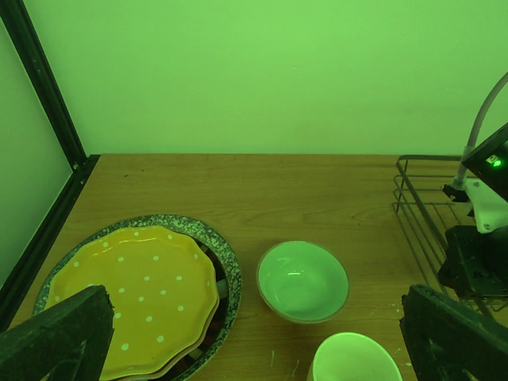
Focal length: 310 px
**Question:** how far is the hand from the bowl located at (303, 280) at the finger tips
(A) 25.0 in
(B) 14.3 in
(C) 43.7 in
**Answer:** B

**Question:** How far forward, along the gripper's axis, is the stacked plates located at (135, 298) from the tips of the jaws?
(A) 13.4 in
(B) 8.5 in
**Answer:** B

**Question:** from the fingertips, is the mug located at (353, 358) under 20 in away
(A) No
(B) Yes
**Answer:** B

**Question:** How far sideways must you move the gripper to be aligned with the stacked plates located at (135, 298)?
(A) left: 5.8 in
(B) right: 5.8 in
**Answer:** A

